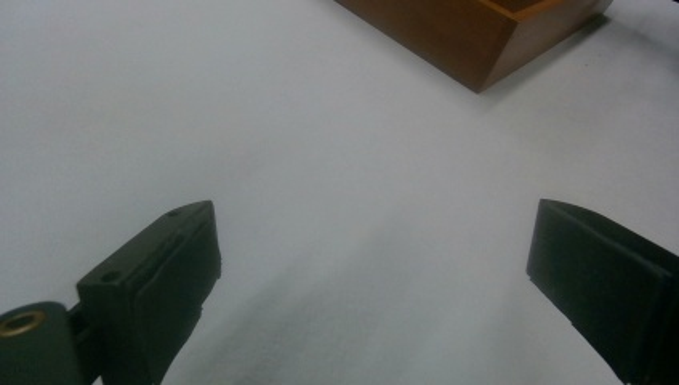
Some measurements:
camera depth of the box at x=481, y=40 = 0.218 metres.
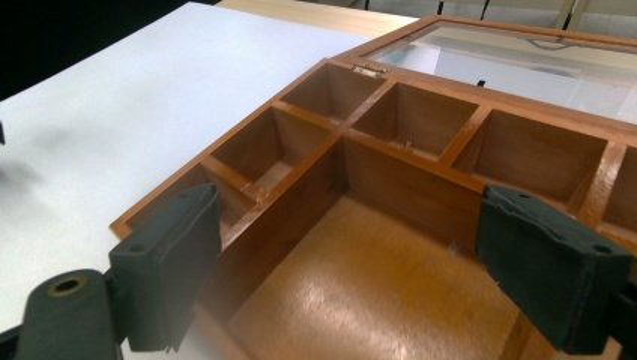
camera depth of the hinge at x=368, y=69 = 0.242 metres.
